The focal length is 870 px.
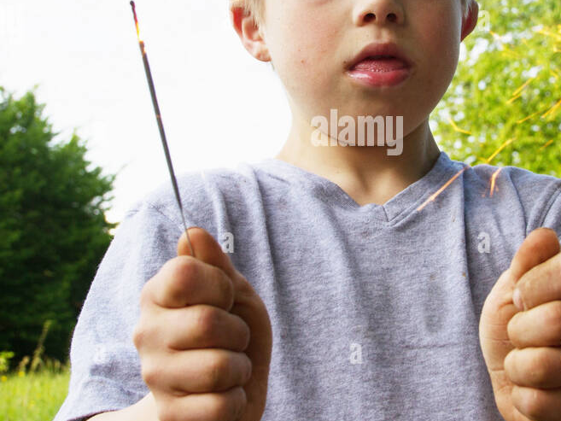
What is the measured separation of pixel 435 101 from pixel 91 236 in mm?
9178

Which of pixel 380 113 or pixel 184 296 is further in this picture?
pixel 380 113

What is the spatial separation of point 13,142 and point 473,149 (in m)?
5.13

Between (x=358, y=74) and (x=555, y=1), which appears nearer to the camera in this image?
(x=358, y=74)

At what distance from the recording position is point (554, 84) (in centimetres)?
648

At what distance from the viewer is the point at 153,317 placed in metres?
0.68

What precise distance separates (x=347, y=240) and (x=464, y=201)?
0.54 feet

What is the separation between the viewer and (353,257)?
100 centimetres

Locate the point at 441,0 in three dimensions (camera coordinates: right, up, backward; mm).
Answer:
(176, 230, -931)

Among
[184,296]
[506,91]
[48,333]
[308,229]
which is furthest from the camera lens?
[48,333]

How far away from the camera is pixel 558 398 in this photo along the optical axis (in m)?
0.66

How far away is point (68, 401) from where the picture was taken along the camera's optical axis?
89 centimetres

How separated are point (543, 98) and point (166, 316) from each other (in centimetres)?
670

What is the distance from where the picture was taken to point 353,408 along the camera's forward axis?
94 centimetres

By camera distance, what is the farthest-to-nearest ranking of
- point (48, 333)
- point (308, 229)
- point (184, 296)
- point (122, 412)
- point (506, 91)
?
point (48, 333) → point (506, 91) → point (308, 229) → point (122, 412) → point (184, 296)

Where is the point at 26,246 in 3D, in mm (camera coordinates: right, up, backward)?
(-2662, -370, -9437)

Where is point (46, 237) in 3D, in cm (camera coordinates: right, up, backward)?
(-249, -29, -958)

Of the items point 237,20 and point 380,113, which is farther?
point 237,20

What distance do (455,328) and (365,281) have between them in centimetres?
11

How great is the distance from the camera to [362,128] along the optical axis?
1000 mm

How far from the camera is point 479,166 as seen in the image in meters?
1.15

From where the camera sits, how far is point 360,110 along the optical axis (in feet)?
3.16

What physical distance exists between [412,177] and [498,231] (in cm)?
12
